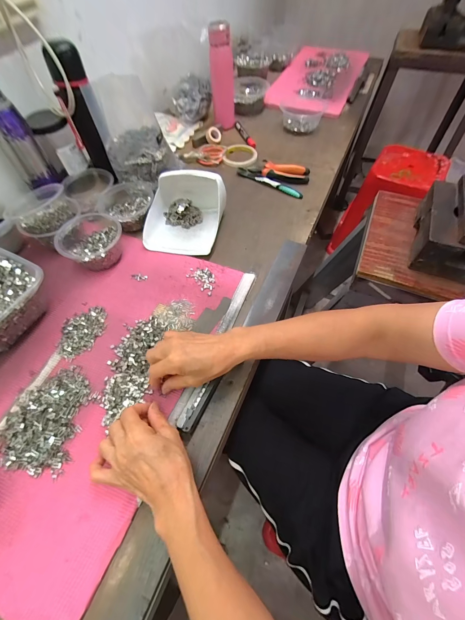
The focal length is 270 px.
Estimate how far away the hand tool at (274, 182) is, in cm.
66.7
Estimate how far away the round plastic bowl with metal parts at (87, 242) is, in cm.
52.5
